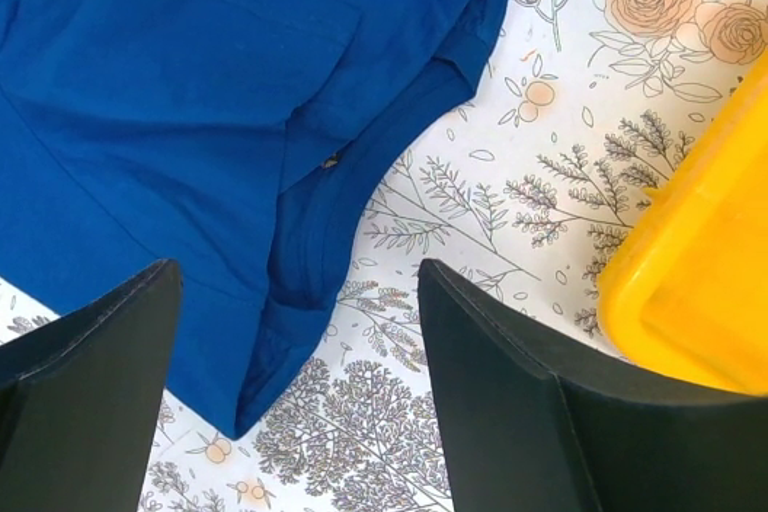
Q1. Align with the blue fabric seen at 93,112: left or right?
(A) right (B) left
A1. (B) left

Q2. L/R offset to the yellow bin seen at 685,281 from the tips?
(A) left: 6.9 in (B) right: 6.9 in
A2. (B) right: 6.9 in

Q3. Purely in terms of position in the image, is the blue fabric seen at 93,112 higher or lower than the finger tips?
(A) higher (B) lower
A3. (A) higher

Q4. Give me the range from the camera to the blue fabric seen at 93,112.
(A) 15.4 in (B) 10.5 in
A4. (B) 10.5 in

